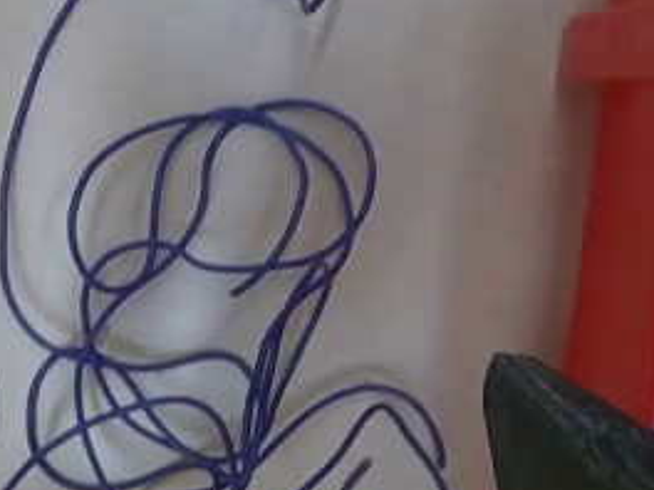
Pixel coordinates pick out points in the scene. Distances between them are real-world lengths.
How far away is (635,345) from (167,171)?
0.109 m

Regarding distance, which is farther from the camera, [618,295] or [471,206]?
[471,206]

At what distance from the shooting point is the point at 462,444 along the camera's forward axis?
239mm

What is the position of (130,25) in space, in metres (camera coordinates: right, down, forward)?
(-0.045, -0.050, 0.219)

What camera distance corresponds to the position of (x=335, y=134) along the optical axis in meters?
0.225

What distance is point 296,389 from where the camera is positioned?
0.769 feet

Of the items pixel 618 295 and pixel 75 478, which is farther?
pixel 75 478

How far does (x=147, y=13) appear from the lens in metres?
0.219

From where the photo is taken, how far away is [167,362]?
23.1 centimetres

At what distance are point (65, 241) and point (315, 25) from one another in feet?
0.252

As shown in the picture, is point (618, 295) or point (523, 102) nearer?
point (618, 295)

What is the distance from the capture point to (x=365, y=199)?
22.4cm

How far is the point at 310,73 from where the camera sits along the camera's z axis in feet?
0.730

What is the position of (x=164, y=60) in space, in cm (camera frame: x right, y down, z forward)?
(-3.7, -4.2, 22.1)

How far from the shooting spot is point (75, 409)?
233 millimetres

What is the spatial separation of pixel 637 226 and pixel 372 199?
0.061m

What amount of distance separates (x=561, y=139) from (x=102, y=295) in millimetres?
113

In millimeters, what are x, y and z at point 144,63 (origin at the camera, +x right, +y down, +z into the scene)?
(-42, -42, 220)

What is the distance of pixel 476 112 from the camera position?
0.226 meters

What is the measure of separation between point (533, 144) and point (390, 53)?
0.130ft
